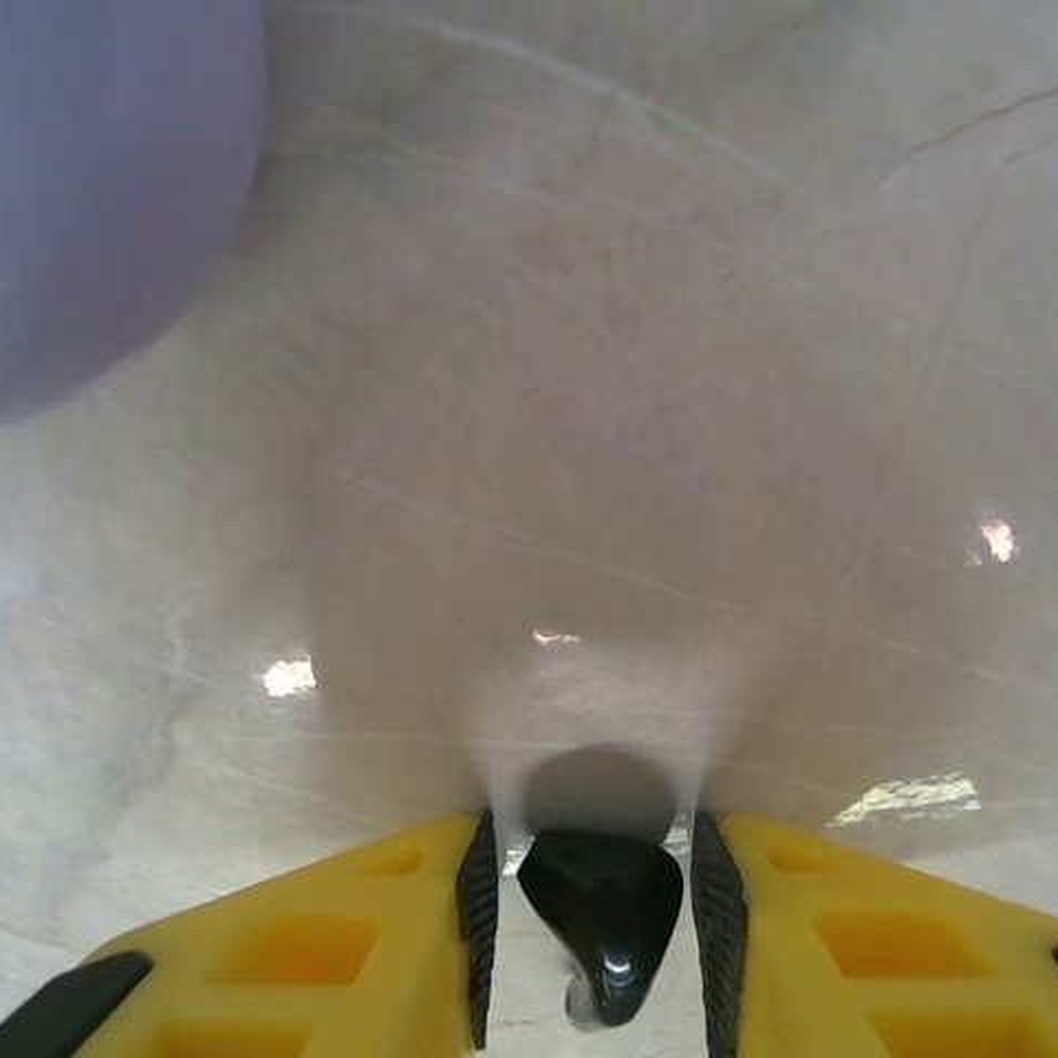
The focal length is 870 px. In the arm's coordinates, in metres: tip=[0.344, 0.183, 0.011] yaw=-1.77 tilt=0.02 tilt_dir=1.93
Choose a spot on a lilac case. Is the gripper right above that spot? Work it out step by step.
Lilac case: at (20, 199)
Where the gripper would land: (596, 858)
Offset right in the image ≈ -0.028 m
Offset up in the image ≈ 0.069 m
Image right, in the arm's axes = (cos(yaw), sin(yaw)) = (cos(-1.77), sin(-1.77)) = (-0.198, -0.980)
Image up, in the arm's axes = (-sin(yaw), cos(yaw)) = (0.980, -0.198)
Move = offset right × image right + offset up × image up = -0.028 × (-0.198, -0.980) + 0.069 × (0.980, -0.198) = (0.073, 0.014) m
Goal = tip + move = (0.344, 0.183) + (0.073, 0.014) = (0.417, 0.197) m
Distance to move = √(0.073² + 0.014²) = 0.074 m
Lined up (within 0.02 m)? 0.074 ≥ 0.02, so no
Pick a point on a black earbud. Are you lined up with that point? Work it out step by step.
Black earbud: at (600, 904)
Where the gripper would land: (596, 858)
Offset right in the image ≈ 0.001 m
Offset up in the image ≈ 0.002 m
Image right, in the arm's axes = (cos(yaw), sin(yaw)) = (cos(-1.77), sin(-1.77)) = (-0.198, -0.980)
Image up, in the arm's axes = (-sin(yaw), cos(yaw)) = (0.980, -0.198)
Move = offset right × image right + offset up × image up = 0.001 × (-0.198, -0.980) + 0.002 × (0.980, -0.198) = (0.002, -0.001) m
Goal = tip + move = (0.344, 0.183) + (0.002, -0.001) = (0.346, 0.182) m
Distance to move = √(0.002² + (-0.001)²) = 0.002 m
Lined up (within 0.02 m)? 0.002 < 0.02, so yes
